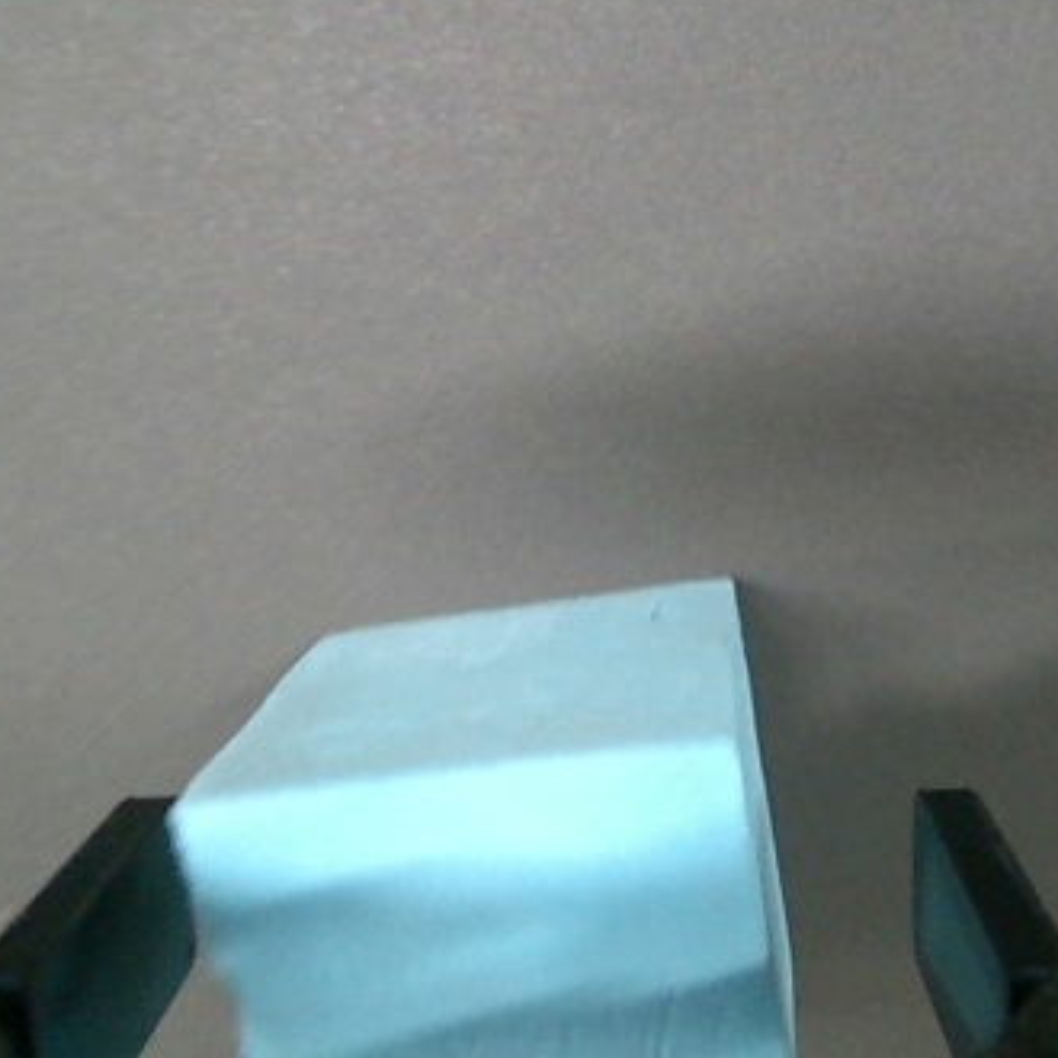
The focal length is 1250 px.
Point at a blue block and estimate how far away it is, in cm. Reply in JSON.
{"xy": [479, 854], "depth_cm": 11.7}
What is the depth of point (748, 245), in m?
0.17
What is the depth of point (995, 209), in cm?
16.8
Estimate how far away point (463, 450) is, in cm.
17.5
